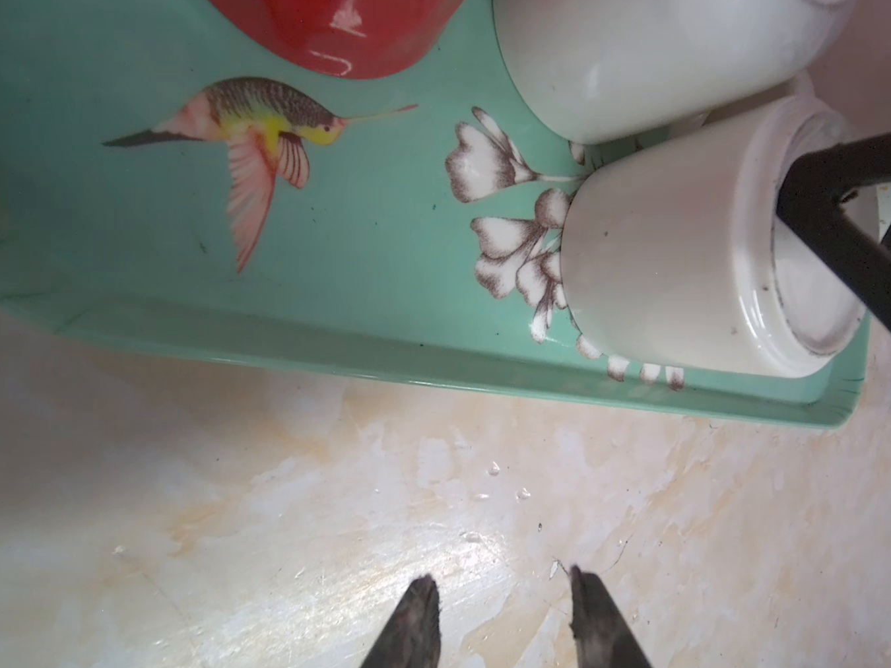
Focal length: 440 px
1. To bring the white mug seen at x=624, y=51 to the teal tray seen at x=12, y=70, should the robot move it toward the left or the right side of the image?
left
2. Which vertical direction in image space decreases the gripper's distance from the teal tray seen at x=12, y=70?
up
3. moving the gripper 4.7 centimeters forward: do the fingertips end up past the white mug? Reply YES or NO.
NO
